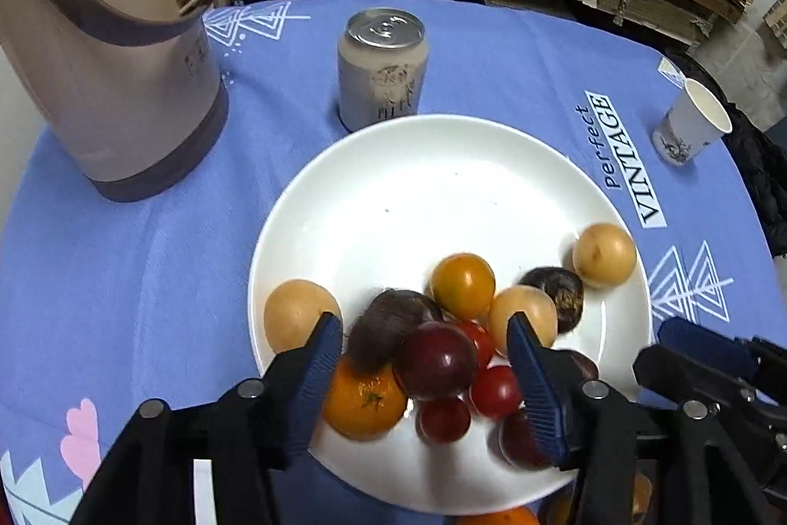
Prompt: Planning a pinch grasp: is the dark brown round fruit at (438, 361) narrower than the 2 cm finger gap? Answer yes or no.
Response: no

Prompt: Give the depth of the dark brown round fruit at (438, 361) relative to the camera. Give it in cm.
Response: 15.1

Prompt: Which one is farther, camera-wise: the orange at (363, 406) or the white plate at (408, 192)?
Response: white plate

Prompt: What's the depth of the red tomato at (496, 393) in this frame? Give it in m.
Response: 0.177

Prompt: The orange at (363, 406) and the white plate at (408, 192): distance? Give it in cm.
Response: 15.1

